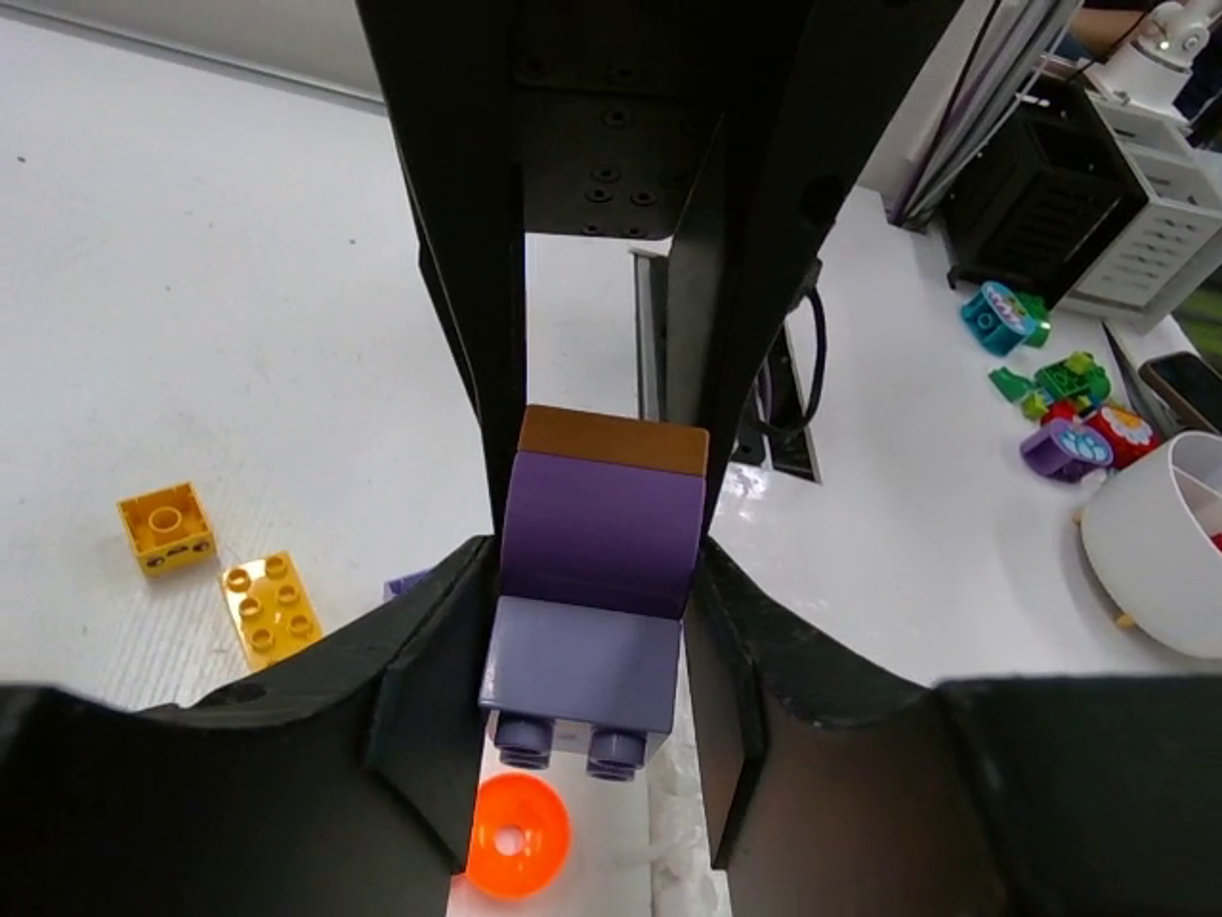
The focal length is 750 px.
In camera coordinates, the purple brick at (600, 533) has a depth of 123 mm.
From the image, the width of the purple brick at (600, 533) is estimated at 32 mm.
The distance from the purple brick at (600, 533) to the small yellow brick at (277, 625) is 258 mm.
